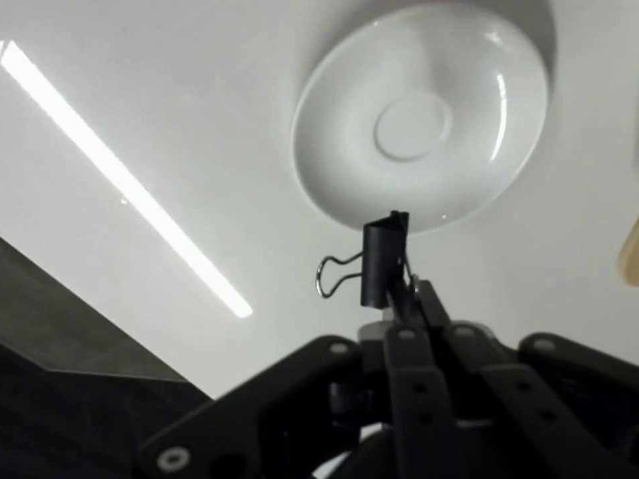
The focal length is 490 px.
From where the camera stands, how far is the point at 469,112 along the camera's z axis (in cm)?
22.9

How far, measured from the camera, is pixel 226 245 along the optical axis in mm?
279

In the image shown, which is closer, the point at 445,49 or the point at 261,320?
the point at 445,49

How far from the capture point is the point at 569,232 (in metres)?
0.31

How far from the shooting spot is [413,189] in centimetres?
25.1

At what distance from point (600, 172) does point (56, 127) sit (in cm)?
28.1

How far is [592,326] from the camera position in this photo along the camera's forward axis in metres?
0.40

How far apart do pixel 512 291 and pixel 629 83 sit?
0.526ft

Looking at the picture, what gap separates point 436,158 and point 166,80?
0.13 meters

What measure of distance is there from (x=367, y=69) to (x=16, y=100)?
0.478 ft

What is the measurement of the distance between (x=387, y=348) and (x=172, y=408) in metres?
1.96

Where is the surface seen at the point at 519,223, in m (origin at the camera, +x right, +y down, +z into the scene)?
(0.123, -0.010, 0.299)

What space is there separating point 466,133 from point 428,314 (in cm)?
12.8

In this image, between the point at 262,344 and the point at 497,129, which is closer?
the point at 497,129

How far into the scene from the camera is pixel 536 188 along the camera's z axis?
0.918ft

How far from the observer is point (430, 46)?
0.672 ft

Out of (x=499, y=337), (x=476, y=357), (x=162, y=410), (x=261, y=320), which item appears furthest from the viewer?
(x=162, y=410)

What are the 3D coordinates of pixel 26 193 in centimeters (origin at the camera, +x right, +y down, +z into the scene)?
(-13.9, -2.2, 23.4)

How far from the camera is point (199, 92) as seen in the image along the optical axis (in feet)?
0.69

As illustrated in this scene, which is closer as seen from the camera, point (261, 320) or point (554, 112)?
point (554, 112)

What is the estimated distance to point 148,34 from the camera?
192 mm

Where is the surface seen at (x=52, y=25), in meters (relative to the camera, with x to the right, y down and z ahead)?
(-0.100, -0.080, 0.185)

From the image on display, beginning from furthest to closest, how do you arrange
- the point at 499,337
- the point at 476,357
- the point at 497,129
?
the point at 499,337, the point at 497,129, the point at 476,357
